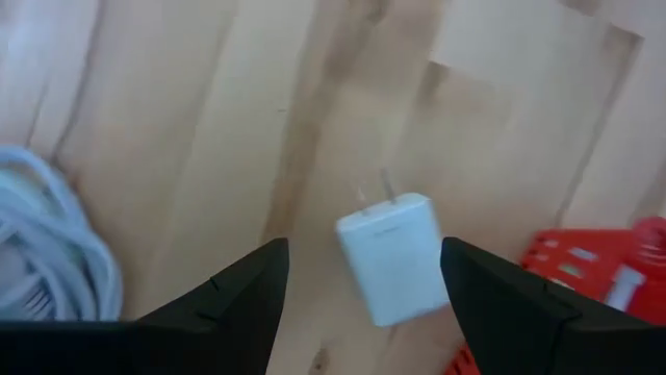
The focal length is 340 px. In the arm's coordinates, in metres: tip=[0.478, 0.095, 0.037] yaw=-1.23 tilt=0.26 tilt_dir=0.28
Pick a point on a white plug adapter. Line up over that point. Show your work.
White plug adapter: pixel (392, 258)
Going straight down, the gripper lands at: (361, 235)
Offset right in the picture ≈ 0.012 m
Offset up in the picture ≈ -0.009 m
Picture right, in the arm's axes = (cos(yaw), sin(yaw)) = (cos(-1.23), sin(-1.23)) = (0.334, -0.942)
Picture up, in the arm's axes = (-sin(yaw), cos(yaw)) = (0.942, 0.334)
Move = offset right × picture right + offset up × picture up = 0.012 × (0.334, -0.942) + (-0.009) × (0.942, 0.334) = (-0.004, -0.014) m
Goal = tip + move = (0.478, 0.095) + (-0.004, -0.014) = (0.474, 0.081) m
Distance to move = √((-0.004)² + (-0.014)²) = 0.015 m
Lined up before the move (within 0.02 m)? 0.015 < 0.02, so yes
